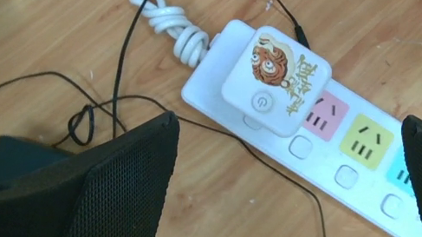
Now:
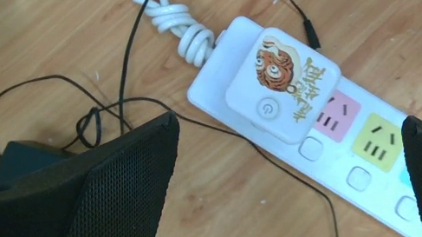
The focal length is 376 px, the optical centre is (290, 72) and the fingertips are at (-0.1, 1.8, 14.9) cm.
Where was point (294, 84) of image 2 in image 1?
[287, 79]
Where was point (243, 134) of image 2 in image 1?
[234, 133]
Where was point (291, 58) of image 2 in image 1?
[285, 55]
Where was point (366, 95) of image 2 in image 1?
[354, 97]
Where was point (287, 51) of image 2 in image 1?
[281, 48]
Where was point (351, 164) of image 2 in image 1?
[339, 162]
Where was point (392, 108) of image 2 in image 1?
[378, 110]
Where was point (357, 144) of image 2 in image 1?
[345, 143]
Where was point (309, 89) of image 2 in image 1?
[302, 84]
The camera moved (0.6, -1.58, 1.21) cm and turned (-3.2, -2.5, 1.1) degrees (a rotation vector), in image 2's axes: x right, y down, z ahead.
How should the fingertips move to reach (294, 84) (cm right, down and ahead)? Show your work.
Same point in image 1: (287, 79)
Lens distortion: small
With the camera's turn undone = (287, 79) rotated by (3.2, 2.5, -1.1) degrees = (303, 58)
Disparity in y = 58 - 84 = -26 px
Pixels from centre = 58 - 72 = -14 px
Depth = (focal length * move down - pixels from centre * move ahead) / disparity = (376 * (-1.58) - (-14) * 1.21) / (-26) = (-594.08 - (-16.94)) / (-26) = -577.14 / (-26) = 22.2 cm
Right of the camera = (x - centre x) * depth / focal length = (294 - 290) * 22.2 / 376 = 0.2 cm
Down from the camera = (y - centre y) * depth / focal length = (84 - 72) * 22.2 / 376 = 0.7 cm
Offset = (right, down, depth) - fingertips = (0.2, 0.7, 22.2) - (-0.1, 1.8, 14.9) = (0.3, -1.1, 7.3) cm
Between the fingers? no
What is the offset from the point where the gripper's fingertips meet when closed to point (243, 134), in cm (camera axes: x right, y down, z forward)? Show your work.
Same point in image 1: (234, 133)
Lens distortion: small
With the camera's turn undone = (234, 133) rotated by (3.2, 2.5, -1.1) degrees = (252, 112)
Disparity in y = 112 - 134 = -22 px
Pixels from centre = 112 - 72 = 40 px
Depth = (focal length * move down - pixels from centre * move ahead) / disparity = (376 * (-1.58) - 40 * 1.21) / (-22) = (-594.08 - 48.4) / (-22) = -642.48 / (-22) = 29.2 cm
Right of the camera = (x - centre x) * depth / focal length = (243 - 290) * 29.2 / 376 = -3.6 cm
Down from the camera = (y - centre y) * depth / focal length = (134 - 72) * 29.2 / 376 = 4.8 cm
Offset = (right, down, depth) - fingertips = (-3.6, 4.8, 29.2) - (-0.1, 1.8, 14.9) = (-3.5, 3.0, 14.3) cm
Between the fingers? no
